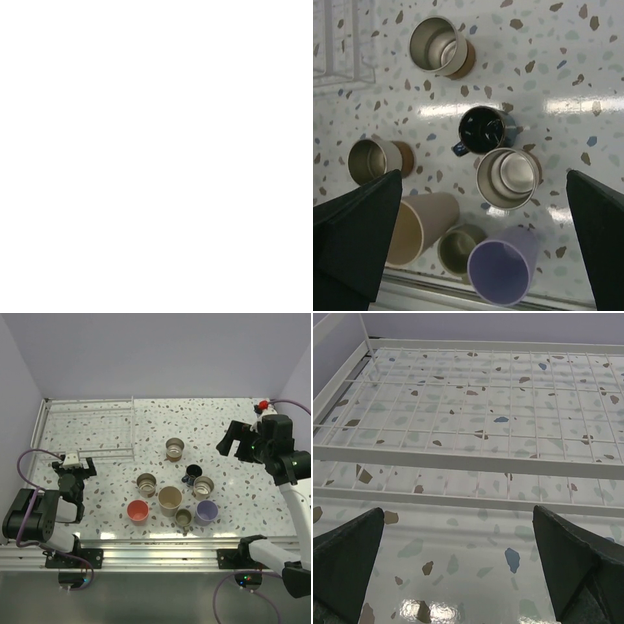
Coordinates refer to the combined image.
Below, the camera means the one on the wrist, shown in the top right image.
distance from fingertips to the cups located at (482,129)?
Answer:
25.5 cm
